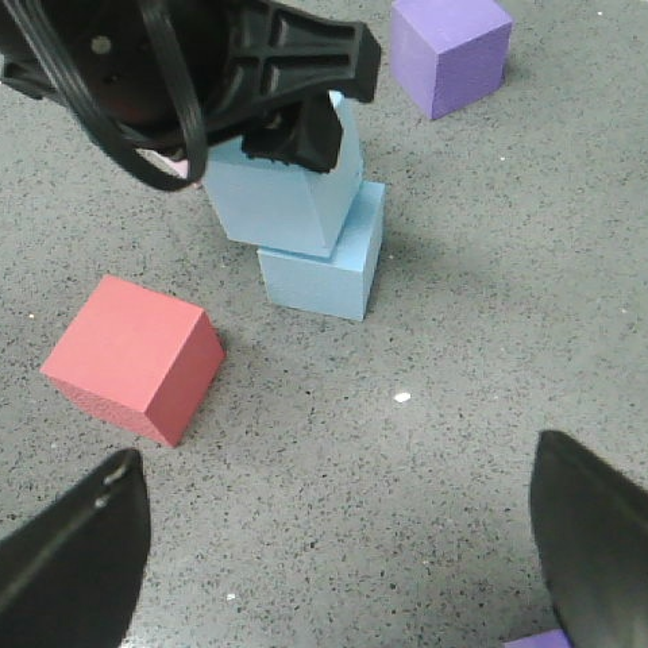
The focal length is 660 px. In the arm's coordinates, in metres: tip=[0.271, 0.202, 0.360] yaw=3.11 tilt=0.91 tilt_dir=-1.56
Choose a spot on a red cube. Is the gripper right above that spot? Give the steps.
Red cube: at (138, 358)
Spot straight below the gripper: (378, 635)
Error right in the image ≈ -0.113 m
Error up in the image ≈ 0.119 m
Image right, in the arm's axes = (cos(yaw), sin(yaw)) = (cos(3.11), sin(3.11)) = (-1.000, 0.032)
Image up, in the arm's axes = (-sin(yaw), cos(yaw)) = (-0.032, -1.000)
Move = error right * image right + error up * image up = -0.113 * (-1.000, 0.032) + 0.119 * (-0.032, -1.000) = (0.109, -0.123) m
Goal = tip + move = (0.271, 0.202) + (0.109, -0.123) = (0.380, 0.079) m
Length of the move = sqrt(0.109^2 + (-0.123)^2) = 0.164 m
Lined up (within 0.02 m)? 0.164 >= 0.02, so no
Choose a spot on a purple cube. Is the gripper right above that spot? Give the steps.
Purple cube: at (450, 43)
Spot straight below the gripper: (378, 635)
Error right in the image ≈ 0.062 m
Error up in the image ≈ 0.338 m
Image right, in the arm's axes = (cos(yaw), sin(yaw)) = (cos(3.11), sin(3.11)) = (-1.000, 0.032)
Image up, in the arm's axes = (-sin(yaw), cos(yaw)) = (-0.032, -1.000)
Move = error right * image right + error up * image up = 0.062 * (-1.000, 0.032) + 0.338 * (-0.032, -1.000) = (-0.073, -0.336) m
Goal = tip + move = (0.271, 0.202) + (-0.073, -0.336) = (0.198, -0.134) m
Length of the move = sqrt((-0.073)^2 + (-0.336)^2) = 0.344 m
Lined up (within 0.02 m)? 0.344 >= 0.02, so no
